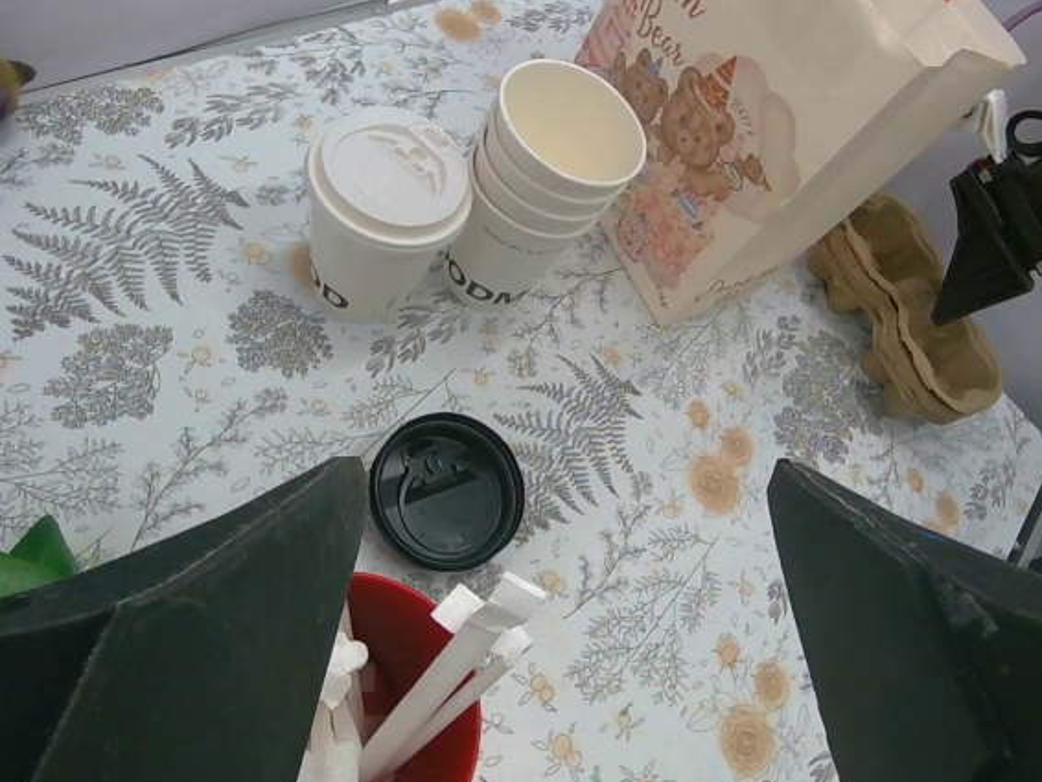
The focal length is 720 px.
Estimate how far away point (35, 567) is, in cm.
28.8
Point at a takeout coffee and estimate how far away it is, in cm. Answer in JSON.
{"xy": [383, 199], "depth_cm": 37.4}
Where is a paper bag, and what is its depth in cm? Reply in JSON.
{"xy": [774, 89], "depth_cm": 41.9}
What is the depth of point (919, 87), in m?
0.378
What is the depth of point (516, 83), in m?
0.392
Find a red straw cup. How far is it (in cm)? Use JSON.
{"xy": [439, 775], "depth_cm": 26.6}
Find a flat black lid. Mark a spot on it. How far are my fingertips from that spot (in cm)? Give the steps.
Where the fingertips would meet: pixel (568, 476), depth ≈ 14.9 cm
Flat black lid: pixel (448, 490), depth ≈ 42.8 cm
Ahead = object depth - fingertip depth = 42.8 - 14.9 = 27.9 cm
Right of the fingertips ≈ -7.3 cm
Down from the fingertips ≈ 4.2 cm
Distance = √(ahead² + right² + down²) = √(27.9² + (-7.3)² + 4.2²) = 29.1 cm
